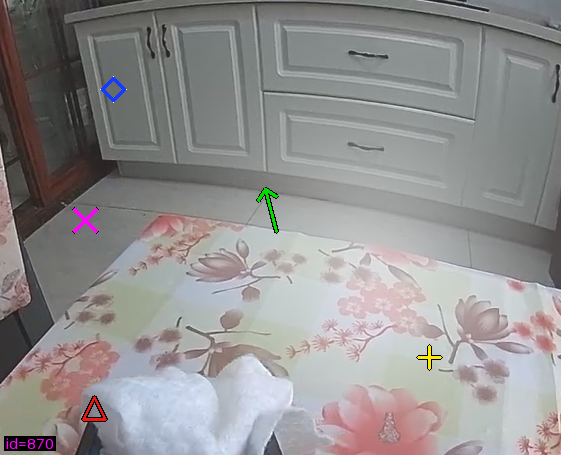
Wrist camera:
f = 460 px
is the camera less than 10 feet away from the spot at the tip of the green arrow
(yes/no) yes
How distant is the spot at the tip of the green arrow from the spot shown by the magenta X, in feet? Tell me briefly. roughly 2.3 feet
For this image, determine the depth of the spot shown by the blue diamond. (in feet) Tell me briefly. That's 5.7 feet.
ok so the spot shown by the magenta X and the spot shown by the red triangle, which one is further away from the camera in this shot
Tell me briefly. It's the spot shown by the magenta X.
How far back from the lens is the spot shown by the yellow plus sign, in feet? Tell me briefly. That's 1.0 feet.
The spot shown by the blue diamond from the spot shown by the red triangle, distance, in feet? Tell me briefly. Estimated: 6.1 feet.
